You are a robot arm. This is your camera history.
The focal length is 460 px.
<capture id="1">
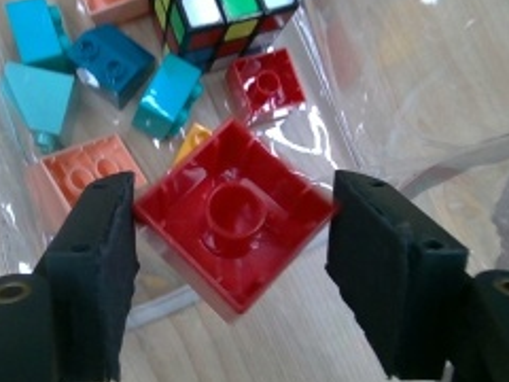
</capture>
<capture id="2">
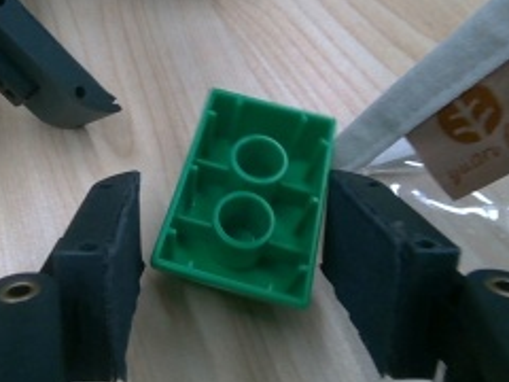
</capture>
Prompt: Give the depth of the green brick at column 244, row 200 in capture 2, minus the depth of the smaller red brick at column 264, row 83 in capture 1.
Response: -15.9 centimetres

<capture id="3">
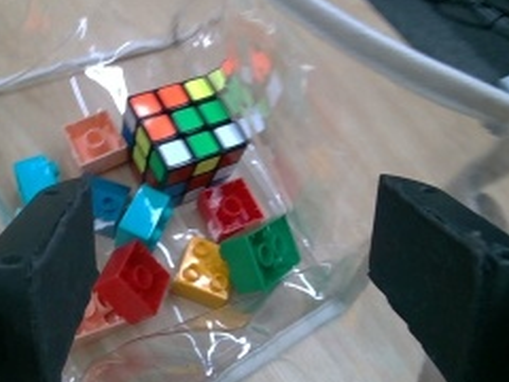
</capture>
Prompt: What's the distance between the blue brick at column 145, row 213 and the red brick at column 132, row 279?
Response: about 3.9 centimetres

